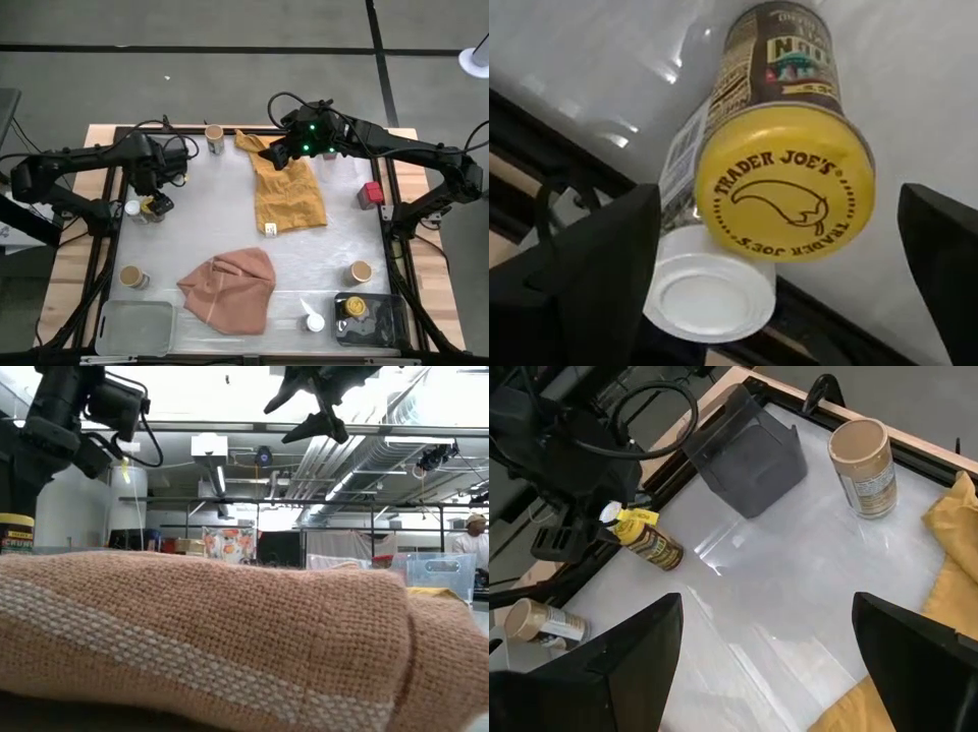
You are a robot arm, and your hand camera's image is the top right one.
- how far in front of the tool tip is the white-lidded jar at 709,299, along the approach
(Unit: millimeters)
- 21 mm
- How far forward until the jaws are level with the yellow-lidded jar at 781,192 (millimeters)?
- 11 mm
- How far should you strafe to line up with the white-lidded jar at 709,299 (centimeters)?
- 2.1 cm left
